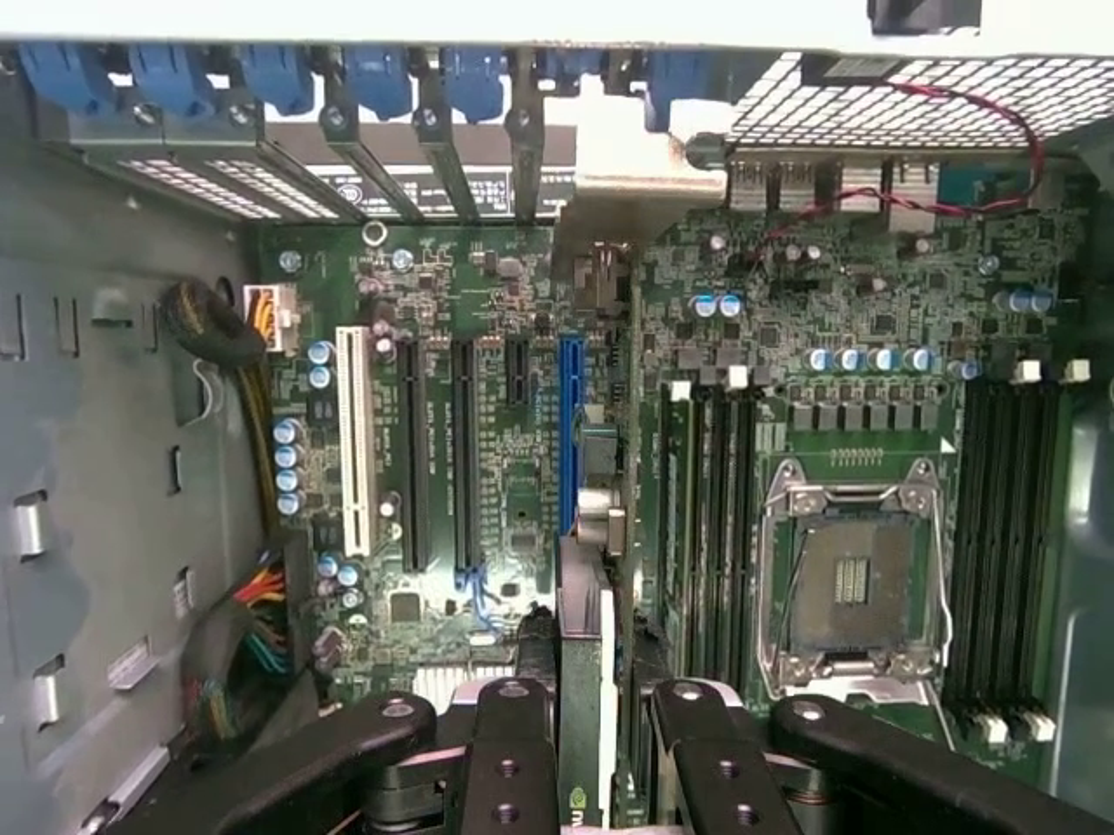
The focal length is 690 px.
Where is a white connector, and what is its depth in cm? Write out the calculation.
Position in the image: (354, 352)
Opposite edges: (352, 327), (361, 555)
Apparent size = sqrt((361 - 352)^2 + (555 - 327)^2) = 228 px
True size ≈ 8.5 cm
Distance from the camera = focal length * true size / apparent size = 690 * 8.5 / 228 = 25.7 cm
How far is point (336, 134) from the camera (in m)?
0.150
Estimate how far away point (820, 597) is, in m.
0.281
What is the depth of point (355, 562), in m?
0.270
